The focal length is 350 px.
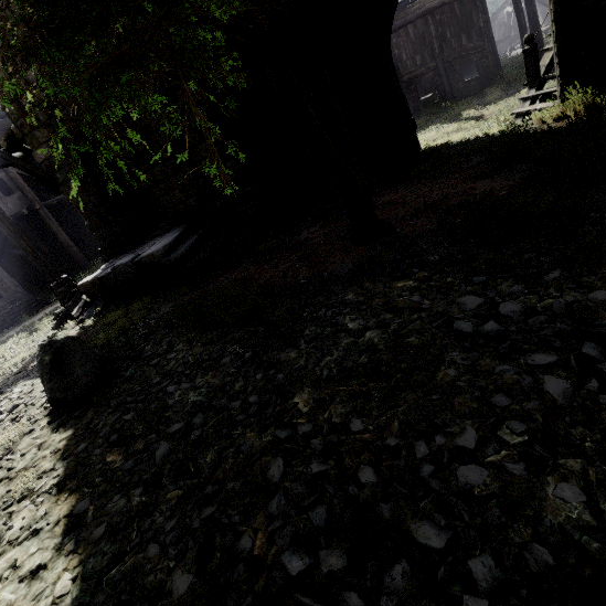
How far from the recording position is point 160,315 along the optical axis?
763 cm

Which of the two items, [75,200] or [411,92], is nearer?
[75,200]

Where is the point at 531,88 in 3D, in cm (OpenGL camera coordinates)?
(731, 689, -1126)

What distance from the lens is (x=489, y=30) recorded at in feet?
59.9

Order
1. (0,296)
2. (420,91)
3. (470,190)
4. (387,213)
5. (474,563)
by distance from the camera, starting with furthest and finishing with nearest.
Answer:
(420,91) > (0,296) > (387,213) > (470,190) > (474,563)

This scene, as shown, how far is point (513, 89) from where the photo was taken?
1629 centimetres

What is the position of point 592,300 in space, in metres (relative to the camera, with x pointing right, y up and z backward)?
(2.55, 0.03, -3.19)

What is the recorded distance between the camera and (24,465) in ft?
14.1

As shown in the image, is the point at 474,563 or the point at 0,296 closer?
the point at 474,563

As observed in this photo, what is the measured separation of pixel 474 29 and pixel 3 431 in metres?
25.2

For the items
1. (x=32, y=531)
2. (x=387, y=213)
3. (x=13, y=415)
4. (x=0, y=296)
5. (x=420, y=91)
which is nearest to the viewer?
(x=32, y=531)

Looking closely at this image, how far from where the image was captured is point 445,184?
779 cm

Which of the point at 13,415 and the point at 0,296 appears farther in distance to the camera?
the point at 0,296

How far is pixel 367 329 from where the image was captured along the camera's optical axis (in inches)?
161

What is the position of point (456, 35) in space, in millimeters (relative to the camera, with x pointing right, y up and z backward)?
(8326, 14568, -18891)

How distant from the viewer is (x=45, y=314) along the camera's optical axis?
13.9 meters

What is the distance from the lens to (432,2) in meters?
18.4

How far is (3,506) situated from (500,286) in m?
5.78

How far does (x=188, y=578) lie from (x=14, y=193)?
84.1 feet

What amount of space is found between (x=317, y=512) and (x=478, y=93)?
2340cm

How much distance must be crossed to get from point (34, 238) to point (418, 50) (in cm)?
2645

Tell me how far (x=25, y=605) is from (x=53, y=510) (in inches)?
34.7

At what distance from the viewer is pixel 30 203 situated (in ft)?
69.0
